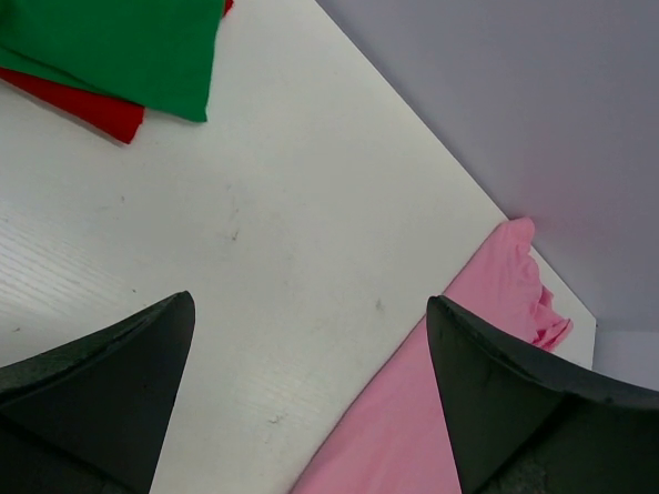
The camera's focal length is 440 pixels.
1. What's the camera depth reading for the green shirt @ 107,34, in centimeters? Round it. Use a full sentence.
From where the picture was taken, the green shirt @ 107,34 is about 28 cm away.
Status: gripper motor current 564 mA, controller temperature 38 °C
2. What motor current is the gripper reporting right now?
564 mA
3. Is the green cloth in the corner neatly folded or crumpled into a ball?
Neatly folded
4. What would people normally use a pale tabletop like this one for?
Putting things on or working at
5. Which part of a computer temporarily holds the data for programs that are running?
RAM (main memory)
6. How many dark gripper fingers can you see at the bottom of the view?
There are two dark gripper fingers.
